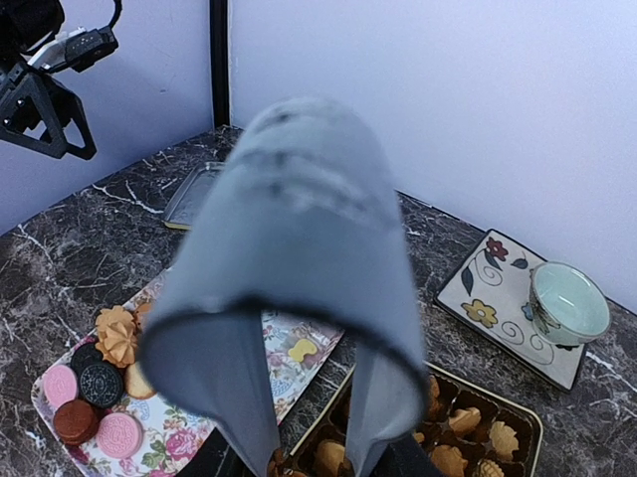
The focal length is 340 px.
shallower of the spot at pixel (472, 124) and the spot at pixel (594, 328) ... The spot at pixel (594, 328).
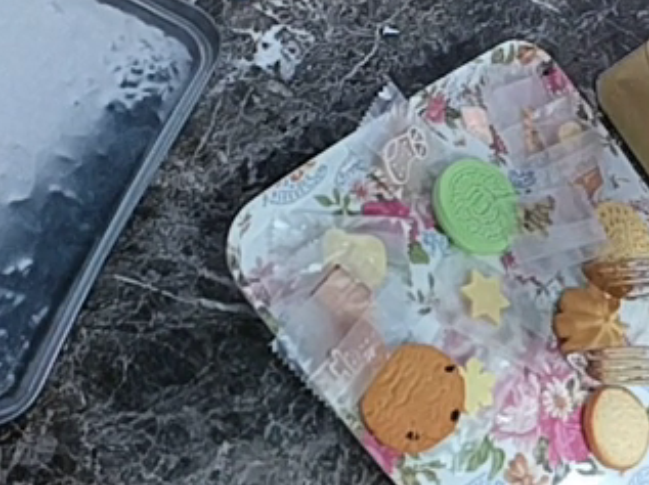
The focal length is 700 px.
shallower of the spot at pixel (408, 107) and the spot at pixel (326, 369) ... The spot at pixel (326, 369).
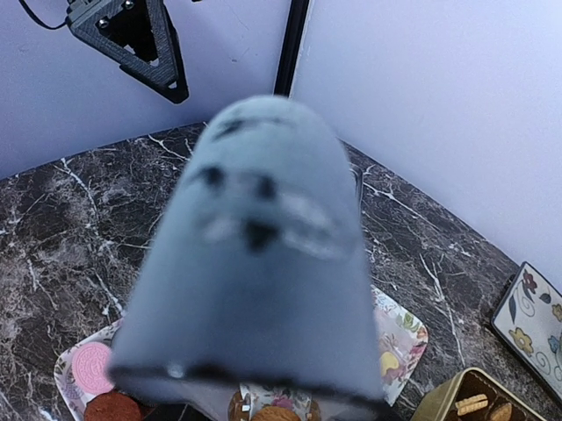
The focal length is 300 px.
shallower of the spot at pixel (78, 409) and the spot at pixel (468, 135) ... The spot at pixel (78, 409).
